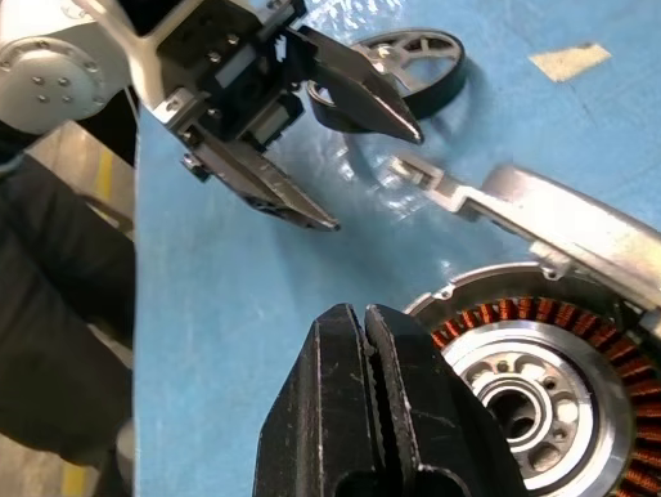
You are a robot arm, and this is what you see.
<question>Depth to pixel (579,213), please. In millimetres, please. Digits only.</question>
<answer>119</answer>
<question>between pixel (198,97) and pixel (544,52) which is further from camera</question>
<answer>pixel (544,52)</answer>
<question>How much is the distance from pixel (448,303) to the spoked rotor at (417,59) in millimetres? Digits only.</question>
<answer>161</answer>
<question>Depth check: is pixel (448,303) in front of pixel (153,381) from the camera's point of view? Return a boolean.</question>
<answer>True</answer>
<question>From the camera, how far is the spoked rotor at (417,59) in millimetres? Digits only.</question>
<answer>281</answer>
<question>What distance is pixel (315,408) from the camera at in millimetres? Digits only.</question>
<answer>65</answer>
<question>Let me know the depth of pixel (580,207). In millimetres, please. Digits only.</question>
<answer>120</answer>
<question>Can you measure pixel (315,408) to pixel (153,381) in millimetres? Digits only.</question>
<answer>227</answer>
